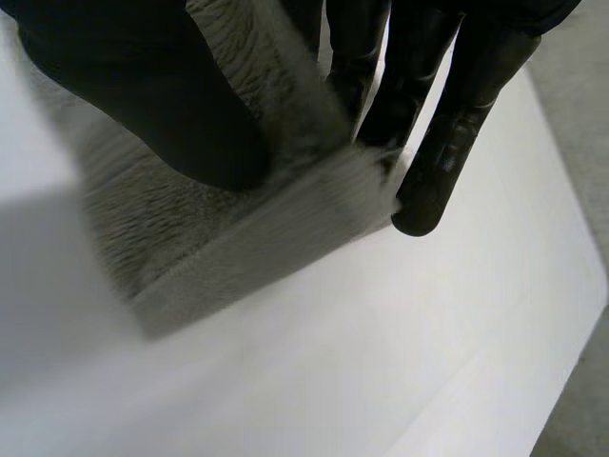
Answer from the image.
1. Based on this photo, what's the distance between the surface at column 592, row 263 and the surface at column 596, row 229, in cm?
6.2 centimeters
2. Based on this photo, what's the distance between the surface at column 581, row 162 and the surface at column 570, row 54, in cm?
17.0 centimeters
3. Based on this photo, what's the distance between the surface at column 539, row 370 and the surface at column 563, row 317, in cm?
11.4 centimeters
